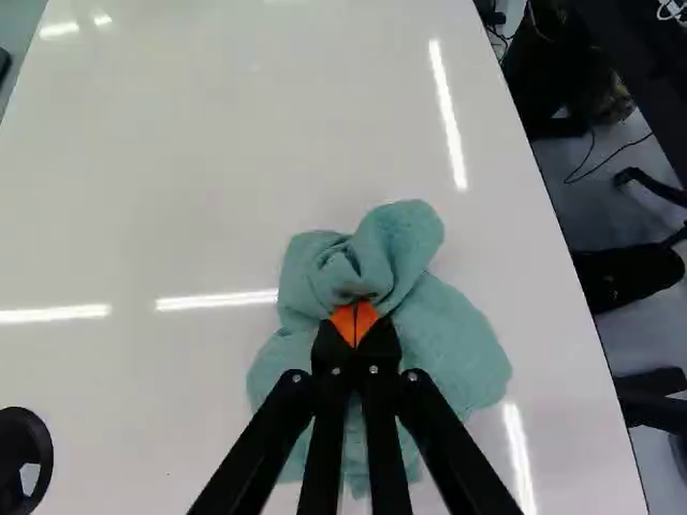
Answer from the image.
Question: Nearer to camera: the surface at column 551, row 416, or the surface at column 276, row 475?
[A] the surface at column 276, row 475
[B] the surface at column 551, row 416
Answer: [A] the surface at column 276, row 475

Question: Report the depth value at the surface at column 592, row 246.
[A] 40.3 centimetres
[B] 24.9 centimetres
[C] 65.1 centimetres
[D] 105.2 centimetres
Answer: [D] 105.2 centimetres

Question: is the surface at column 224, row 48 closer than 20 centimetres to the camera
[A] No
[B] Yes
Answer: [A] No

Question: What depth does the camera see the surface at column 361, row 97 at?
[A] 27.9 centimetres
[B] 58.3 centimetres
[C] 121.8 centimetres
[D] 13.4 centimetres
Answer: [A] 27.9 centimetres

